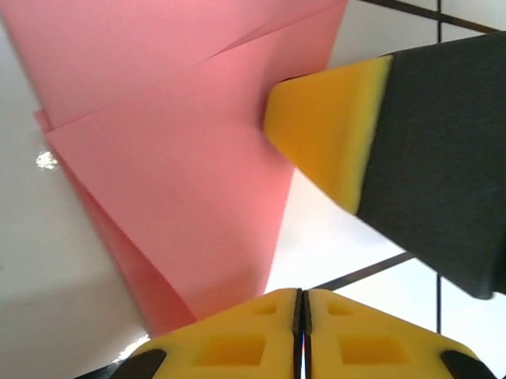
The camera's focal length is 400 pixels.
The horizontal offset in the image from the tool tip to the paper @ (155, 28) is 0.036 m left.
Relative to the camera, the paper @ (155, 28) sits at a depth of 0.094 m.
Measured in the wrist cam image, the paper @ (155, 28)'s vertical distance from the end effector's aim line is 0.059 m up.
